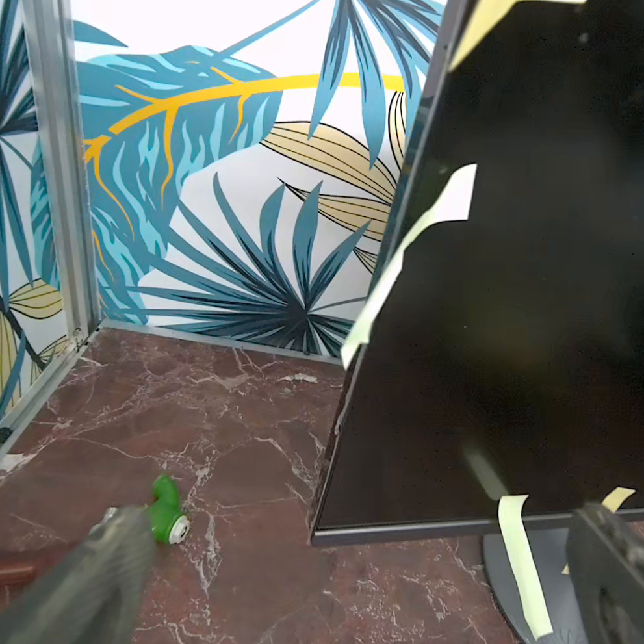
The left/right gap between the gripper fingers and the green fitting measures 17.5 cm to the left.
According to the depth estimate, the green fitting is 39.9 cm from the camera.
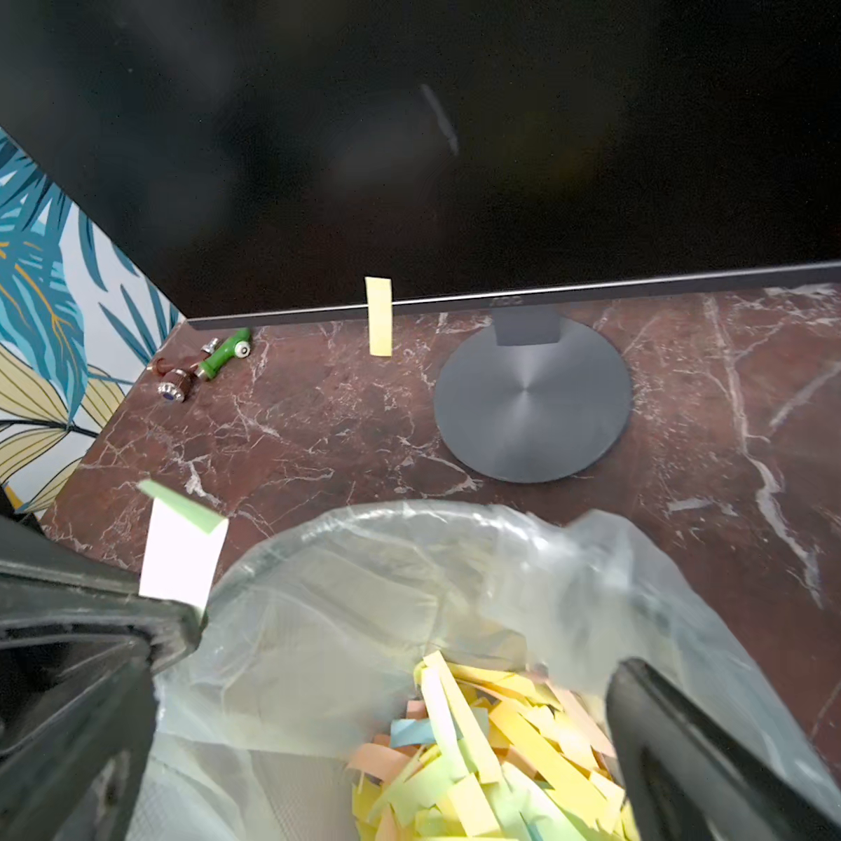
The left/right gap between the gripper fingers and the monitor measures 6.4 cm to the right.
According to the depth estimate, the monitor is 26.0 cm from the camera.
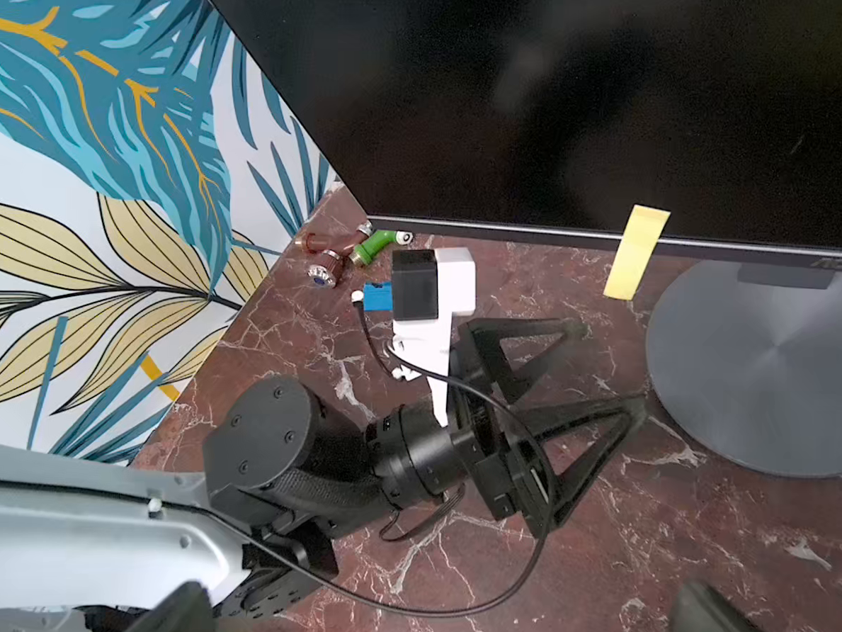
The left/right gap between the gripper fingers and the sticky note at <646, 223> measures 11.8 cm to the right.
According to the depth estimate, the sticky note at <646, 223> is 27.6 cm from the camera.
